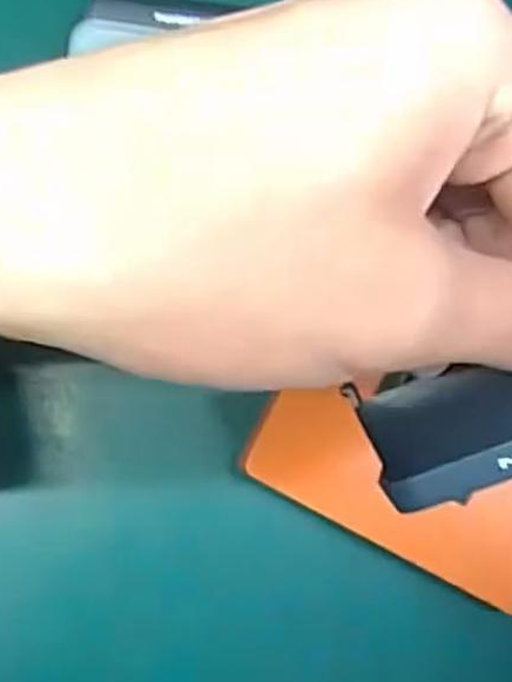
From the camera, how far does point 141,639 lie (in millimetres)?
272

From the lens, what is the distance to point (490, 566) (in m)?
0.270

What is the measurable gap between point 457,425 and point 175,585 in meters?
0.141

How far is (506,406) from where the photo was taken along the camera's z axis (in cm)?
17.1

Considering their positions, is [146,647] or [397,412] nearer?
[397,412]

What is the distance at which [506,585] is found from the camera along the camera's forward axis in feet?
0.884

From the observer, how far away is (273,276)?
111 mm

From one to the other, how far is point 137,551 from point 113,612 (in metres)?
0.022

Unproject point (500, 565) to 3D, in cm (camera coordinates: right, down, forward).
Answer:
(8.0, 7.4, 27.0)

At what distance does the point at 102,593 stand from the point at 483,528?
13.2 cm

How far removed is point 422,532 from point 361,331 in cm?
17.2

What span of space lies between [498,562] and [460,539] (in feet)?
0.045

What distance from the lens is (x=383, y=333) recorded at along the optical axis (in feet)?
0.389

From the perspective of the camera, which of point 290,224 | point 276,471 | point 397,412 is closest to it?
point 290,224

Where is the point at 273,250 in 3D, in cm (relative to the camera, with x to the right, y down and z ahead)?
(0.2, -1.3, 11.0)

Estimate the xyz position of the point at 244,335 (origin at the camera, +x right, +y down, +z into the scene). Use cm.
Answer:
(-0.2, -0.1, 11.4)

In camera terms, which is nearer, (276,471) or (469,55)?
(469,55)

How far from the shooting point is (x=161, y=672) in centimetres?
27.0

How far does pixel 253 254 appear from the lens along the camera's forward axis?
0.358 ft

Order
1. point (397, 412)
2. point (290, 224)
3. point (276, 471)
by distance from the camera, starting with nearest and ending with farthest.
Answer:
point (290, 224), point (397, 412), point (276, 471)

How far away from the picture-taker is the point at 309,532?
277 mm
